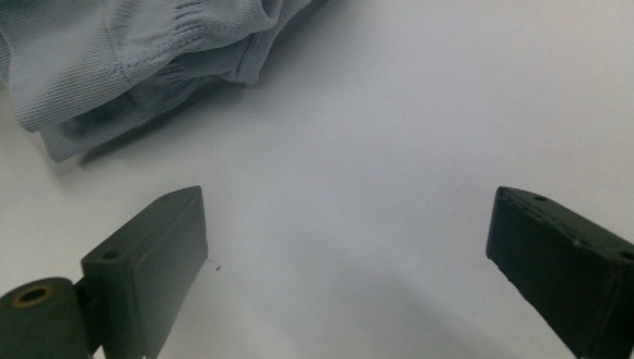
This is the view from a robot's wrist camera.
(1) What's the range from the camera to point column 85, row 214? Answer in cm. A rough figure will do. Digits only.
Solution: 18
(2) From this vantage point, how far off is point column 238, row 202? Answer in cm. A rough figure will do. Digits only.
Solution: 18
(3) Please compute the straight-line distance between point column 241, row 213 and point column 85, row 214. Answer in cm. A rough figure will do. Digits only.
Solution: 9
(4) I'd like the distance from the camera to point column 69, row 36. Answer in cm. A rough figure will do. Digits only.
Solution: 17
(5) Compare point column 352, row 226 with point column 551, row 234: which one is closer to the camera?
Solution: point column 551, row 234
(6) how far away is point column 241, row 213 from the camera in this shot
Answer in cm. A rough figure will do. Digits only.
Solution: 17
